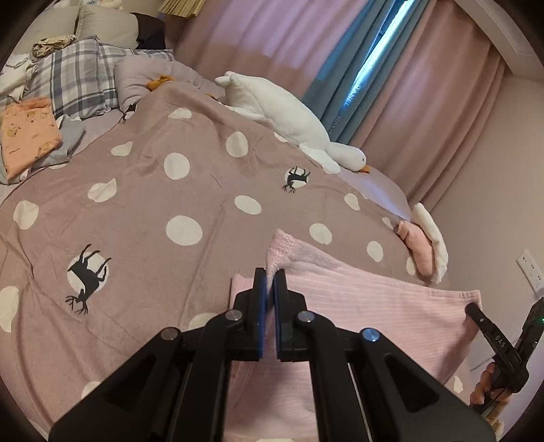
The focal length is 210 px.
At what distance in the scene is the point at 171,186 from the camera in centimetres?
40.9

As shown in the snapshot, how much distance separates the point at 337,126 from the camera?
3.882 ft

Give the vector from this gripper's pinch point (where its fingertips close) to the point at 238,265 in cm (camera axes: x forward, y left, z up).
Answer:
(21.9, 5.8, -3.9)

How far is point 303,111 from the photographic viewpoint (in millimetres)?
689

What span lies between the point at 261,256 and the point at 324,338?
331 mm

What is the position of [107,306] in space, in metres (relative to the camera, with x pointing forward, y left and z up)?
(0.186, 0.209, -0.106)

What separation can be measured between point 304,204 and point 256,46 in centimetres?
118.4

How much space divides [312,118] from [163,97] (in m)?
0.536

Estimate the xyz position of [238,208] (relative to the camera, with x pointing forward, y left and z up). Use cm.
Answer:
(46.8, 7.8, 3.2)

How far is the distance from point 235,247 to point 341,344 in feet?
1.088

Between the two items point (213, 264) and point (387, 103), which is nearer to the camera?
point (213, 264)

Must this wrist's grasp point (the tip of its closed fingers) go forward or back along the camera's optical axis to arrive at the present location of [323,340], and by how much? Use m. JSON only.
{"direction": "back", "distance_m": 0.067}

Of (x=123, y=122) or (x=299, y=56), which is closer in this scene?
(x=123, y=122)

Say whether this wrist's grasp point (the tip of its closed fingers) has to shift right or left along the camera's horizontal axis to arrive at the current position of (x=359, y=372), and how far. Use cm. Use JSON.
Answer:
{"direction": "right", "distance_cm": 3.1}

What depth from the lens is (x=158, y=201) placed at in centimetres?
36.4

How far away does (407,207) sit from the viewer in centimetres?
109.1

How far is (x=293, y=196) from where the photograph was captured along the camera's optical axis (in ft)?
1.877

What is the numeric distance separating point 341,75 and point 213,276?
131.4cm

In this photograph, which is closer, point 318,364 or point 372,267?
point 318,364

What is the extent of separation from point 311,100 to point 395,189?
76.7 cm

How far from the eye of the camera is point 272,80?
1096 millimetres

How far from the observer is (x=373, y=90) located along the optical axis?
99.4 cm

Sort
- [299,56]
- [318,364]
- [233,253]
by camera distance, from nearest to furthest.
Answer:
[318,364] → [233,253] → [299,56]

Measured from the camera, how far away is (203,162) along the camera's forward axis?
488mm

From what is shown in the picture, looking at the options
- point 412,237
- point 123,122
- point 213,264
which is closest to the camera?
point 213,264

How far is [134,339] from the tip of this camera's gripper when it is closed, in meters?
0.199

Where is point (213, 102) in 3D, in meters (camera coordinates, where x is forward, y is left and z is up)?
(0.511, 0.170, 0.344)
